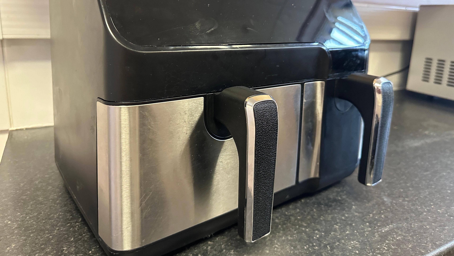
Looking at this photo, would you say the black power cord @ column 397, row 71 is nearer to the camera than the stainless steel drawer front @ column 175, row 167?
No
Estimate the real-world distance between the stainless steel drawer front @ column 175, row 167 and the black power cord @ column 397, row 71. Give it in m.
0.794m
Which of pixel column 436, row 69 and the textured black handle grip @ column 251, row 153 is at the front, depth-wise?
The textured black handle grip @ column 251, row 153
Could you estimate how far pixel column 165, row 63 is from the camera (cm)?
35.9cm
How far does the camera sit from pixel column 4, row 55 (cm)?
61.4cm
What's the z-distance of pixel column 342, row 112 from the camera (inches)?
19.0in
